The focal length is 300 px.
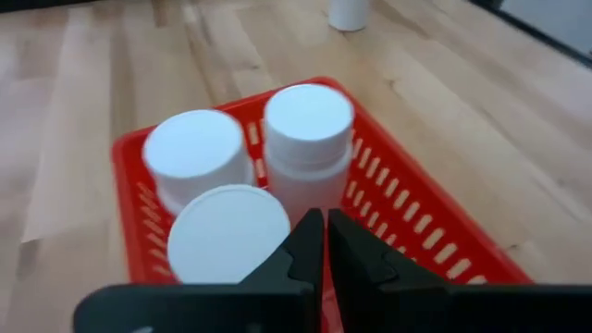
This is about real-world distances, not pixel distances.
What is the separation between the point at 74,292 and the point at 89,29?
289mm

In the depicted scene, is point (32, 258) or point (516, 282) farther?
point (32, 258)

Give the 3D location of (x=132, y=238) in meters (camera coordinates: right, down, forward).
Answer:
(-0.058, 0.024, 0.104)

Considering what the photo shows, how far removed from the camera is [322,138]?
111 mm

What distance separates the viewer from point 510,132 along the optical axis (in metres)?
0.219

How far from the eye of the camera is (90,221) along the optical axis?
17.0 centimetres

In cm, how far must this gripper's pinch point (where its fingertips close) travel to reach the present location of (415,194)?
4.0

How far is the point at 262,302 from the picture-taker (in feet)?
0.113

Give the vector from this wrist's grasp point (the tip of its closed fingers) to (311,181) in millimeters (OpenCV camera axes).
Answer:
(-5, -14, 16)

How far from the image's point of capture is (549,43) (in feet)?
0.987

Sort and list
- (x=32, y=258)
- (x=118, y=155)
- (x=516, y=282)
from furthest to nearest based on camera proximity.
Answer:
(x=32, y=258) → (x=118, y=155) → (x=516, y=282)

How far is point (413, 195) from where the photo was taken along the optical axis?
123mm

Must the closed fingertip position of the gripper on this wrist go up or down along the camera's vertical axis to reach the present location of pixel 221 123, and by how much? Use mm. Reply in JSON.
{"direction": "up", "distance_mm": 37}

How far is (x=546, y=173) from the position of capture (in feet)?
0.641

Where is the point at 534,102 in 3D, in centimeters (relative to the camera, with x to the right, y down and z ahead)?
(19.2, -5.5, 24.2)

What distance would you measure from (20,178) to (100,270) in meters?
0.096

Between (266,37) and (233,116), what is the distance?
190mm

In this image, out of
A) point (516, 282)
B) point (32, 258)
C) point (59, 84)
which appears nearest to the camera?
point (516, 282)

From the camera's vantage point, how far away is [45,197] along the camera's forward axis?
18.0 centimetres

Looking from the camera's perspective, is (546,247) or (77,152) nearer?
(546,247)

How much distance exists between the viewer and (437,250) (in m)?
0.117

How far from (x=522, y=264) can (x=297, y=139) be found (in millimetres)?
141

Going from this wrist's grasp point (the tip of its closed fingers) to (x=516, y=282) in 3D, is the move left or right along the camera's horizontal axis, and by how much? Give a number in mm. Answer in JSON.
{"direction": "right", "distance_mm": 59}

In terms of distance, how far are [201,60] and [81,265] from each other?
19.5cm

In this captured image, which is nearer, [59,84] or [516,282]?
[516,282]

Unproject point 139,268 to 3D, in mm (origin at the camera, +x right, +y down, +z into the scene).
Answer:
(-52, 32, 97)

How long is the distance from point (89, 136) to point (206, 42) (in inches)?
5.75
